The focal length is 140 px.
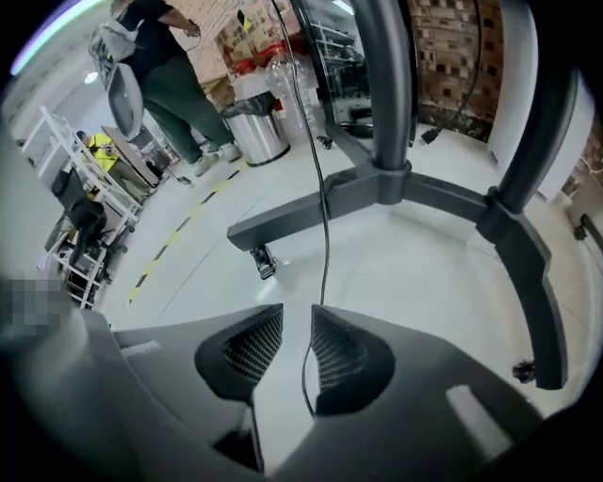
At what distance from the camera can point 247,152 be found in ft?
1.91

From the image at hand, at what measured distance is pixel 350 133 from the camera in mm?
520

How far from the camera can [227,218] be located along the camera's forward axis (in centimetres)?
45.2

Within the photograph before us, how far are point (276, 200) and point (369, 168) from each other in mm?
302

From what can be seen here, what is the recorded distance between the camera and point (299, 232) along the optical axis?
33.1cm

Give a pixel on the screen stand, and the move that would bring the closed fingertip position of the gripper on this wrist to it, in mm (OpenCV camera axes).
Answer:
(386, 179), offset (129, -136, 68)

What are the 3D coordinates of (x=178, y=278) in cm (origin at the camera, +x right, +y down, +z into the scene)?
(-39.3, 13.1, 36.3)

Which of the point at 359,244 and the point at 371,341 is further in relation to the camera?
the point at 359,244

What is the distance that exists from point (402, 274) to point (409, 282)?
0.02m

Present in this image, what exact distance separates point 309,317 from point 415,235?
0.26 m

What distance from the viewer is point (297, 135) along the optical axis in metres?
0.63

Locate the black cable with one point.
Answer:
[324,216]

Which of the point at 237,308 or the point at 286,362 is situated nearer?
the point at 286,362

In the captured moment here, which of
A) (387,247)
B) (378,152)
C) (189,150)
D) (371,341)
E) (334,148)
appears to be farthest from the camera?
(189,150)

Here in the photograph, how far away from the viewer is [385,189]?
0.19m

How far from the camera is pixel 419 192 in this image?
0.17 meters

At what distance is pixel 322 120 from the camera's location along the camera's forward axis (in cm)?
57.2

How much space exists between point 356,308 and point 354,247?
117 mm

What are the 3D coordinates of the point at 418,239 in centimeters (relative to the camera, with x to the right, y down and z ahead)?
(24.0, 0.4, 24.0)
